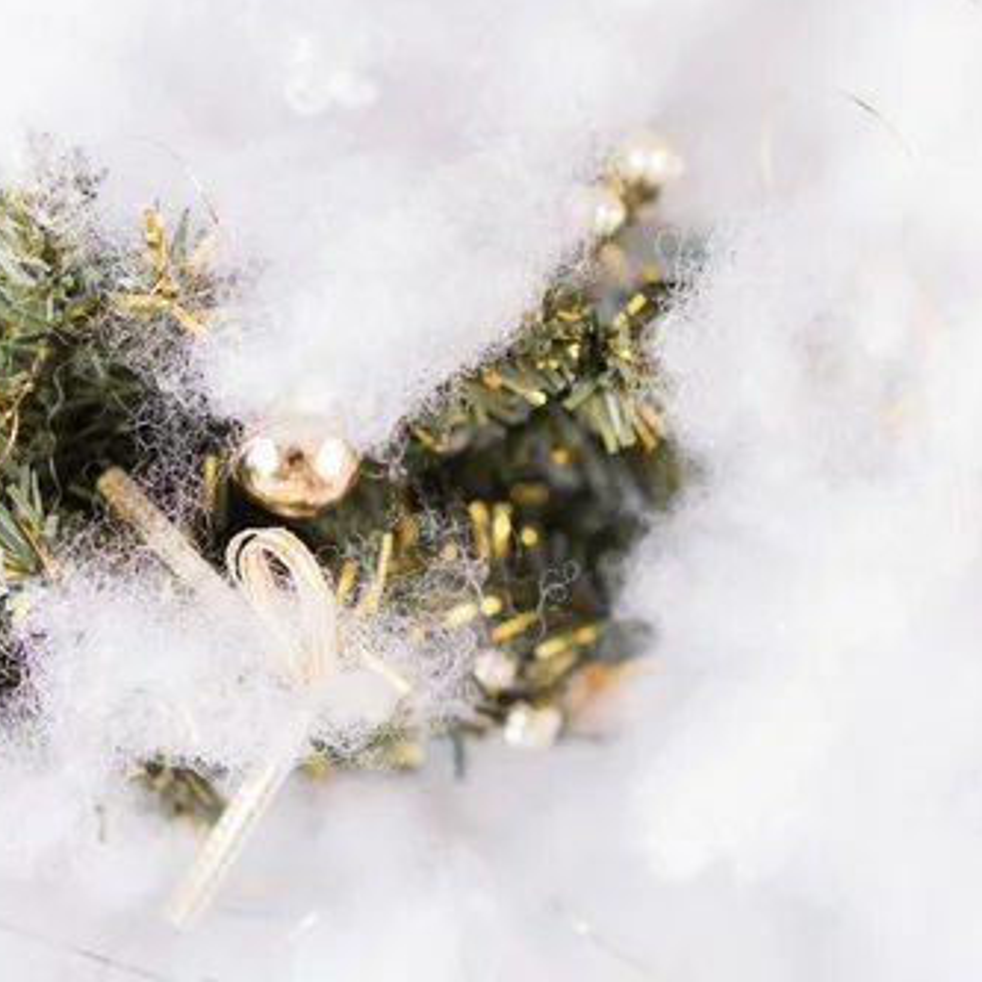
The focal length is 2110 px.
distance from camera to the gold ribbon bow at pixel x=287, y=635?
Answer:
Around 0.278 m
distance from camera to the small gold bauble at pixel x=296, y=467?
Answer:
Around 0.273 m
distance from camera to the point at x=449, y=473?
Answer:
Around 0.305 m
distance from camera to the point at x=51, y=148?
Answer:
Around 0.271 m
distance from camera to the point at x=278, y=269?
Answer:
Around 0.277 m
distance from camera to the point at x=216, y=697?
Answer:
Around 0.281 m
